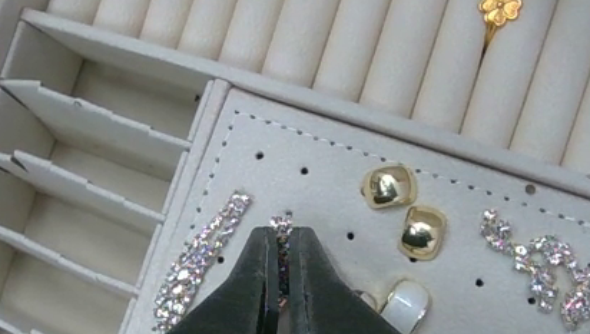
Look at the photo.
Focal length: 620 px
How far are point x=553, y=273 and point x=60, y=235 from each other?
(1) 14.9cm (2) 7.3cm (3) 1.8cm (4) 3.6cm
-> (1)
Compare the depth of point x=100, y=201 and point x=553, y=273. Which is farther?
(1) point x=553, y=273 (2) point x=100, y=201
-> (2)
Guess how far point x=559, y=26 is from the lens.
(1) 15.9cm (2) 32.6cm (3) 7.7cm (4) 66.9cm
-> (1)
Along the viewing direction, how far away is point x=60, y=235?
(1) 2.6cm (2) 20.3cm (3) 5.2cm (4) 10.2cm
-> (2)
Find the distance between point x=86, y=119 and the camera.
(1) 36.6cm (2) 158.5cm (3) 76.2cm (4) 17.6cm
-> (4)
